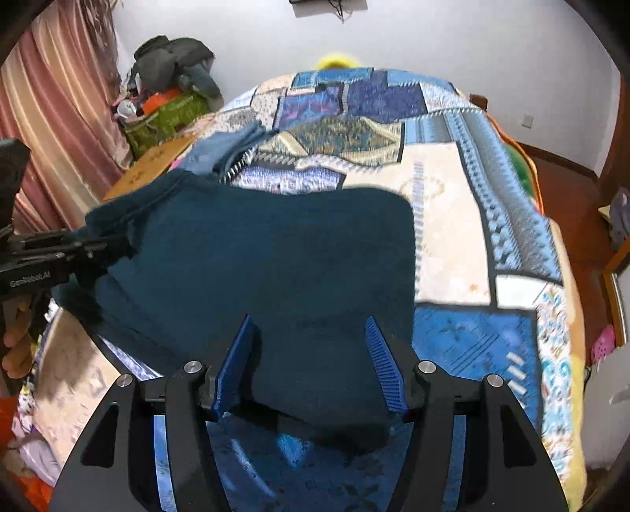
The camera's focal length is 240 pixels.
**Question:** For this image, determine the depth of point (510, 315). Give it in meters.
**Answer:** approx. 0.124 m

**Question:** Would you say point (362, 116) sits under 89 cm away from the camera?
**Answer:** yes

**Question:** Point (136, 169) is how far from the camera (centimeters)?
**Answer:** approx. 74.7 cm

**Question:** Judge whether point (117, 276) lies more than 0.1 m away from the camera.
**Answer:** yes

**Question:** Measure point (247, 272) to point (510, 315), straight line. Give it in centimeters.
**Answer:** approx. 19.0 cm

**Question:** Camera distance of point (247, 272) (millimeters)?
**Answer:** approx. 161 mm

